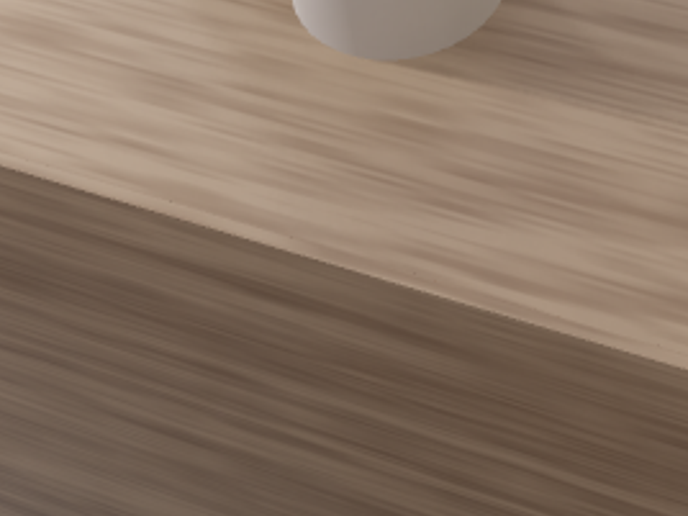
Question: Check whether the distance from the camera to the point at (232,432) exceeds 30 cm.
Answer: Yep

Question: Estimate the distance that separates the point at (550,111) and the point at (232,432). Report lengths in centimetres. Leave out the unit.
Answer: 14.7

Question: Any idea how far the point at (211,373) is from the point at (86,39)? Report lengths in centimetres. Leave out the unit.
Answer: 10.0

Question: So is the point at (86,39) further from the camera than 44 cm, would you say?
Answer: Yep

Question: How far away does the point at (78,340) sit from the point where this was shot? Report lengths in centimetres. Leave out the unit.
Answer: 65.4

Question: dist the point at (250,37) to the point at (78,340)? Report lengths in centimetres. Leave out the unit.
Answer: 10.9

